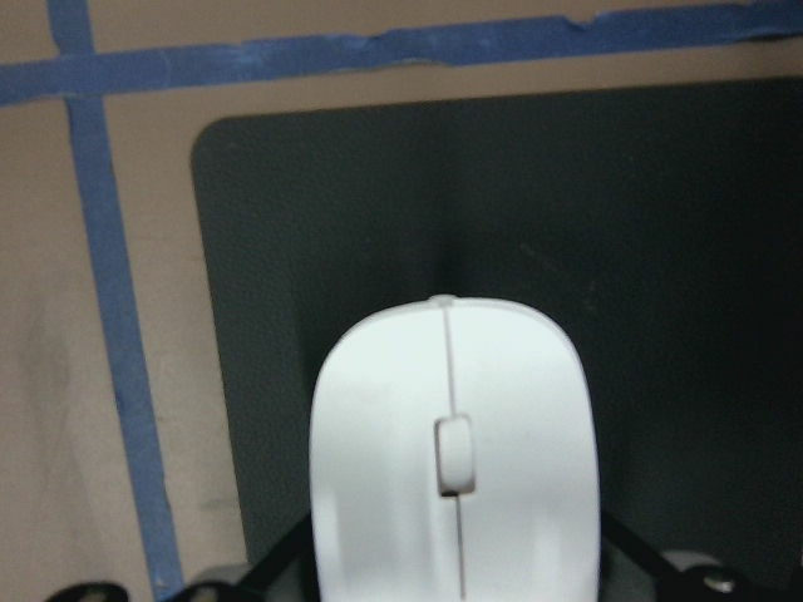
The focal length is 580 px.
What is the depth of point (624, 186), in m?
0.151
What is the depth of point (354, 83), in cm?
14.6
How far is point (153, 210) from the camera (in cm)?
15.2
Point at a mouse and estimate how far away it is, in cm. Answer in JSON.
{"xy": [456, 482], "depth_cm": 11.6}
